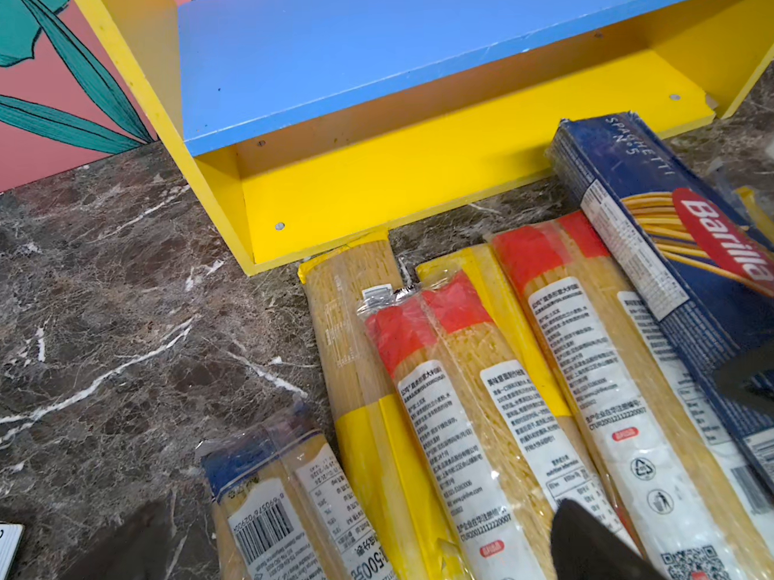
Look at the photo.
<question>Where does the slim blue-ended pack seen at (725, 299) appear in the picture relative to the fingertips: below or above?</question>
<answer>above</answer>
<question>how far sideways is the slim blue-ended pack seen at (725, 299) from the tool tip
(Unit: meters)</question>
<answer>right 0.199 metres</answer>
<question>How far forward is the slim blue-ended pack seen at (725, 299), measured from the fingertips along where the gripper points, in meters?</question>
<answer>approximately 0.126 metres</answer>
